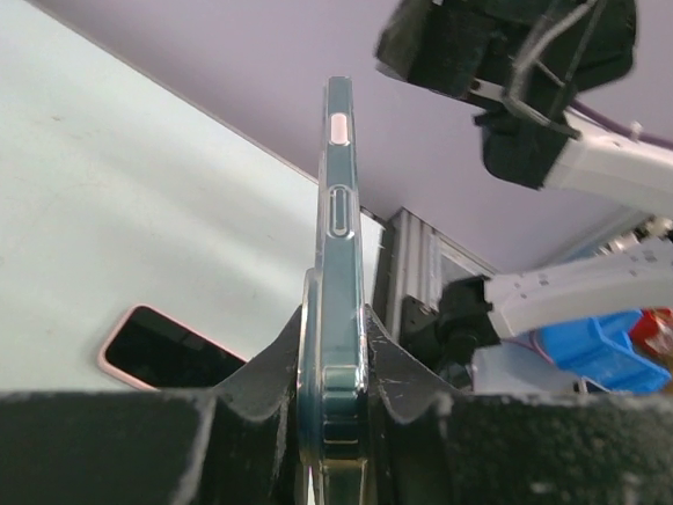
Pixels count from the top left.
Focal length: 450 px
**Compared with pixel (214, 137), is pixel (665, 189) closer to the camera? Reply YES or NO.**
YES

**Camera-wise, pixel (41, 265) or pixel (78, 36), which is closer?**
pixel (41, 265)

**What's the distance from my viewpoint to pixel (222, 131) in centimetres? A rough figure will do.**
roughly 70 cm

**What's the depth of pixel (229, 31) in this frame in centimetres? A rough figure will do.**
roughly 67 cm

